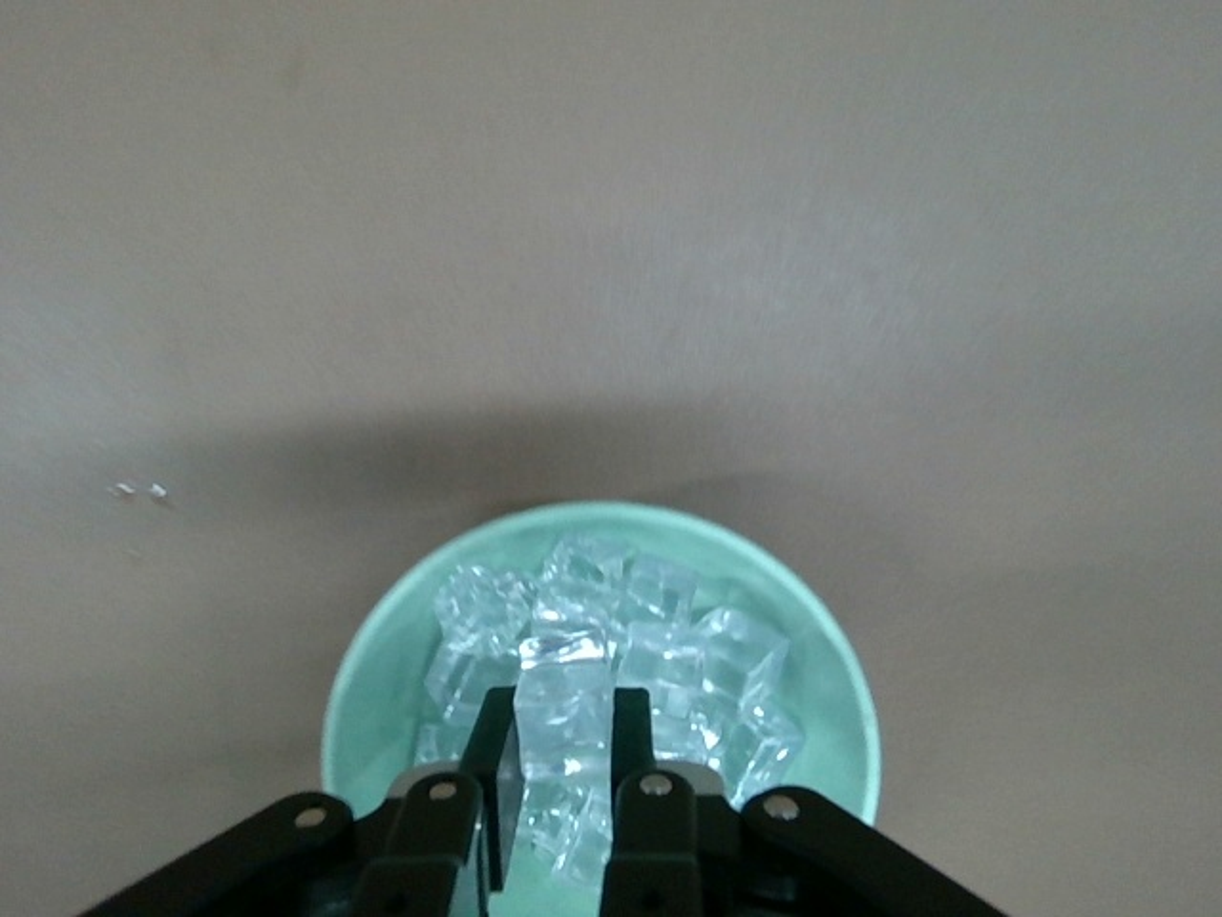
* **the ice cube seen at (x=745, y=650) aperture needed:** 22 millimetres
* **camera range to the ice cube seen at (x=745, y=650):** 202 millimetres
